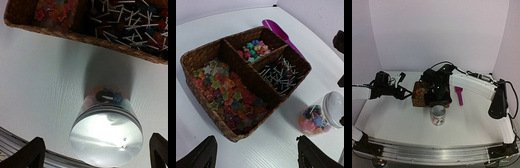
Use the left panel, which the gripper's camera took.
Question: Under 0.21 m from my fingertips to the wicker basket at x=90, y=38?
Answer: yep

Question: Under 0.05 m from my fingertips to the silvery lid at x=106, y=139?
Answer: yep

